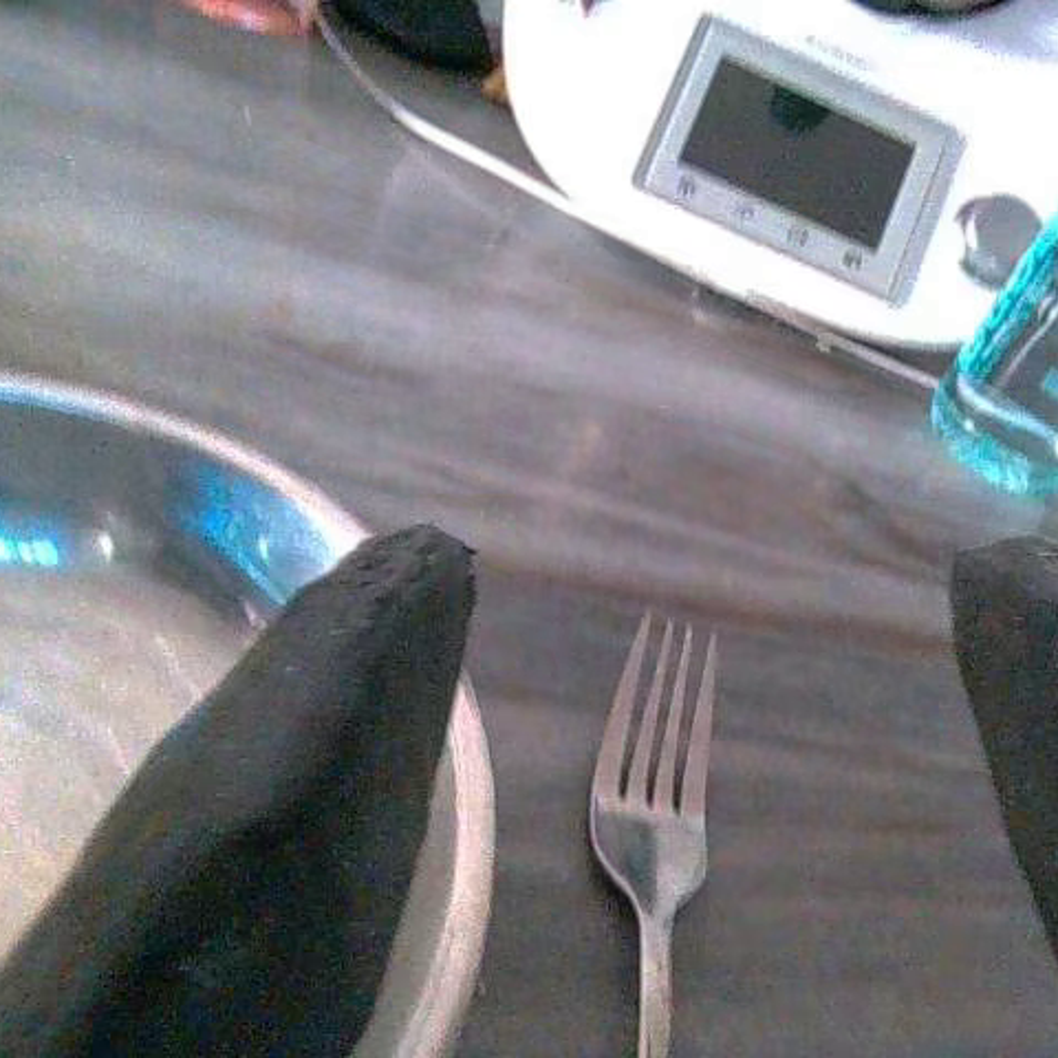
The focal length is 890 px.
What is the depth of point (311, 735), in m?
0.063
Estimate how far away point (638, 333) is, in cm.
34.3
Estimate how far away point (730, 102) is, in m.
0.368
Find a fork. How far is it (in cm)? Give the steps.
Location: (649, 787)
Endpoints: (590, 831), (703, 836)
Size in the image = sqrt((703 - 590)^2 + (836 - 831)^2) = 113 px
Actual size: about 2.4 cm
Depth = focal length * actual size / size in the image = 890 * 2.4 / 113 = 18.9 cm
